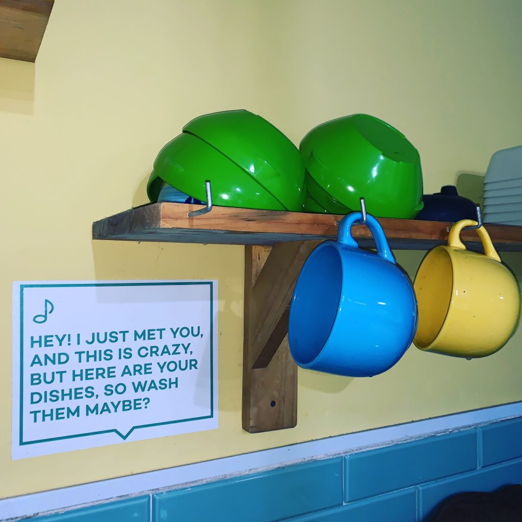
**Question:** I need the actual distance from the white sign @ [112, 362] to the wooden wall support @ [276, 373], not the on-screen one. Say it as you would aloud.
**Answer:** one hundred seventy-eight millimetres

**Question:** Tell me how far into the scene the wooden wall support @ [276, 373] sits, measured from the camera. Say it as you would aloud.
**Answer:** eight hundred forty-five millimetres

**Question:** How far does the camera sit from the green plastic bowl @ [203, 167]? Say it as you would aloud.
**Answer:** six hundred fifty-seven millimetres

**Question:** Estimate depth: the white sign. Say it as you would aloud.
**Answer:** seven hundred eighty-nine millimetres

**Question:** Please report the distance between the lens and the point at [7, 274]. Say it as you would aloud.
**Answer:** seven hundred forty-eight millimetres

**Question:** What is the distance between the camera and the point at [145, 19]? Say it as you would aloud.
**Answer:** eight hundred twelve millimetres

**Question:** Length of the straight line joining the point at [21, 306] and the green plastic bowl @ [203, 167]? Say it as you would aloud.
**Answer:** two hundred forty millimetres

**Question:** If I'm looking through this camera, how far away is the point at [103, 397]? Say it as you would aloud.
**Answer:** seven hundred eighty-four millimetres

